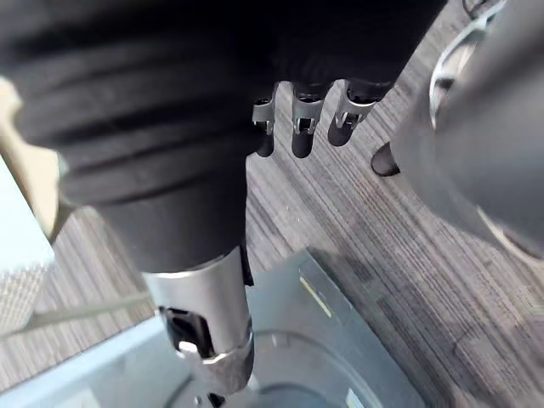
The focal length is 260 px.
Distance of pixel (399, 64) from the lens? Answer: Approx. 8.0 cm
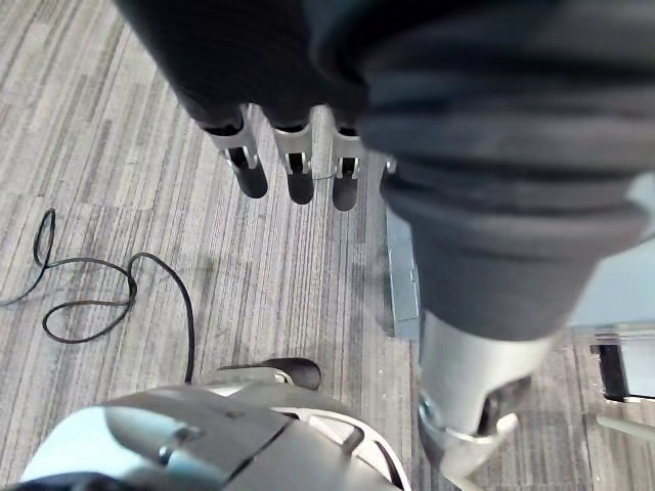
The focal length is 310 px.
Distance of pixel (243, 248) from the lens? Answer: Approx. 62.3 cm
